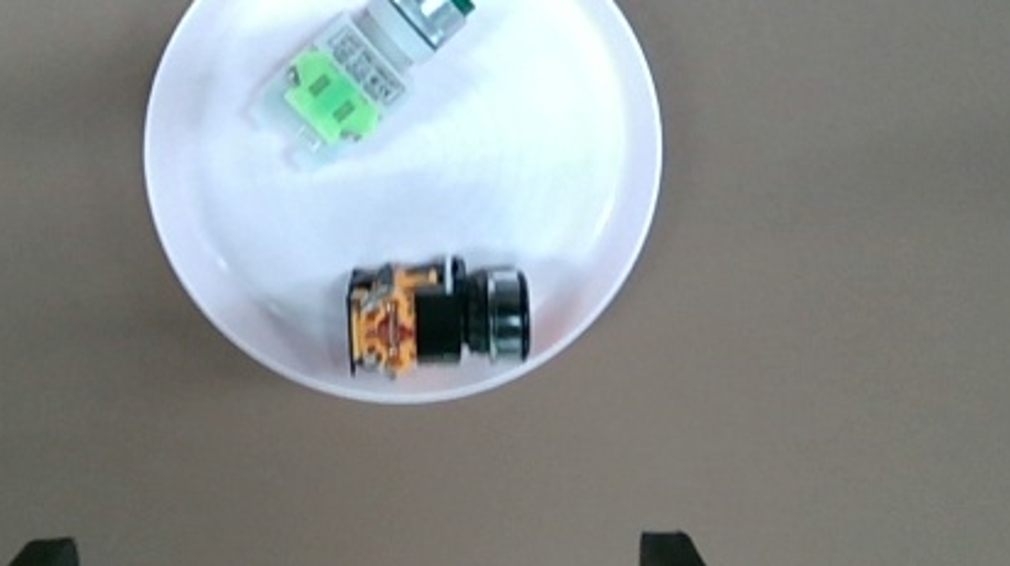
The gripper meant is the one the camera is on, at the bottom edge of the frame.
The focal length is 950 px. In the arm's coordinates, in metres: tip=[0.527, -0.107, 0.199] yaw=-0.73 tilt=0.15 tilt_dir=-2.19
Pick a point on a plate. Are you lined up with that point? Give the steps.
Plate: pixel (518, 160)
Going straight down, the gripper lands at: (379, 221)
Gap right in the picture ~ 0.052 m
Gap up in the picture ~ 0.024 m
Picture right, in the arm's axes = (cos(yaw), sin(yaw)) = (cos(-0.73), sin(-0.73)) = (0.745, -0.667)
Picture up, in the arm's axes = (-sin(yaw), cos(yaw)) = (0.667, 0.745)
Move = gap right * picture right + gap up * picture up = 0.052 * (0.745, -0.667) + 0.024 * (0.667, 0.745) = (0.055, -0.017) m
Target = tip + move = (0.527, -0.107) + (0.055, -0.017) = (0.582, -0.124) m
Distance to move = sqrt(0.055**2 + (-0.017)**2) = 0.058 m
Lined up (within 0.02 m)? 0.058 >= 0.02, so no
